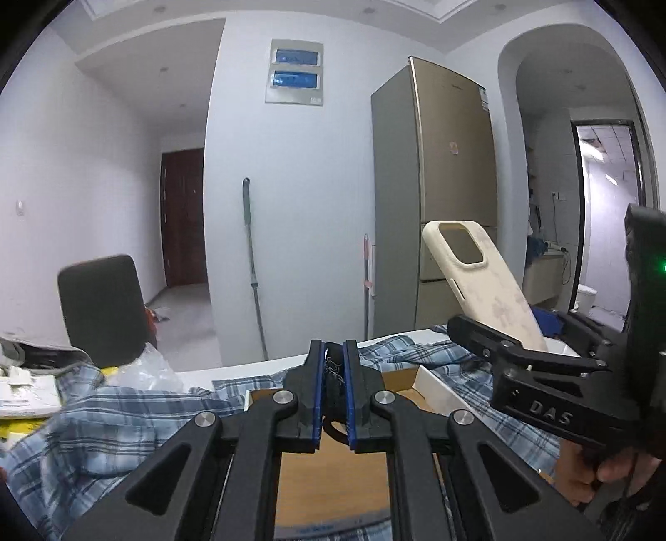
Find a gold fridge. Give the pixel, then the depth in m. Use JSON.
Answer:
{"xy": [438, 200], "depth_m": 0.988}

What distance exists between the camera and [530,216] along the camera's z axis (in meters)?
1.933

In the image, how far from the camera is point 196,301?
2976mm

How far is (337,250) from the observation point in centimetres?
142.5

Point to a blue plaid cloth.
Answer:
[103, 425]

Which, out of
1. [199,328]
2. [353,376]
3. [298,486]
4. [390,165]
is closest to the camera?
[353,376]

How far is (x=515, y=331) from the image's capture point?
0.137 metres

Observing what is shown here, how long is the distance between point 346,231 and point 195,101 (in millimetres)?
2544

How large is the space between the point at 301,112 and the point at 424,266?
1046 millimetres

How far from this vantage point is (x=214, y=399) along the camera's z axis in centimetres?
26.9

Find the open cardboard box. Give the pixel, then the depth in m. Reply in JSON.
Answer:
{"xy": [334, 478], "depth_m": 0.197}

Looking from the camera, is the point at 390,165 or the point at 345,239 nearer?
the point at 390,165

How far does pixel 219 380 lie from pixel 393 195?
114.4 cm

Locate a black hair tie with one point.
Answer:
(331,376)

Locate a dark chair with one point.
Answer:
[99,308]

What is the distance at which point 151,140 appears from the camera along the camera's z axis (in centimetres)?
252.6

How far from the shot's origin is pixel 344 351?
0.113 metres

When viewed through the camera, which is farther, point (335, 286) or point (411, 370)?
point (335, 286)

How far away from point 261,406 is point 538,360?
0.405 feet

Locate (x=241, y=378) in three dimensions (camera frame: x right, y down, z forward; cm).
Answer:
(-14.5, 15.5, 36.9)

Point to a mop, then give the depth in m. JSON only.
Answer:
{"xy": [253, 274], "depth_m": 1.284}

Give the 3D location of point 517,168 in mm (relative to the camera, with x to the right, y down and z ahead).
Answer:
(1170, -715, 1192)

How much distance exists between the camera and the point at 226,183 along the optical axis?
1.167 meters
